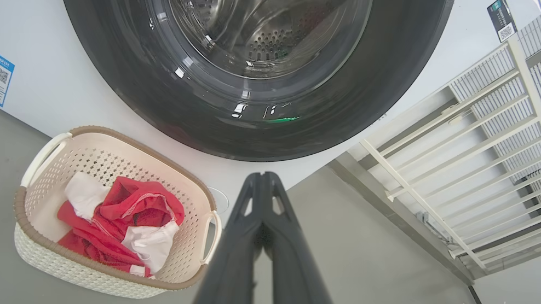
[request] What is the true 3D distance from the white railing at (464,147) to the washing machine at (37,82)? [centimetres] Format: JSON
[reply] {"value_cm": 222.5}
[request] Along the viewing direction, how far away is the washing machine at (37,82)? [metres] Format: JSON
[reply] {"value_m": 0.436}
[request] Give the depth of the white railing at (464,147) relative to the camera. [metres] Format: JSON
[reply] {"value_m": 1.840}
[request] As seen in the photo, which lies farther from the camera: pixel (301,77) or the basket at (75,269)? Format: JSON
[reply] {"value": "pixel (301,77)"}
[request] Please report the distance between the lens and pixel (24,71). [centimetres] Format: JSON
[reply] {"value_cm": 42.3}
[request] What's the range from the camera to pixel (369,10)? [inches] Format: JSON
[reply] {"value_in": 14.5}
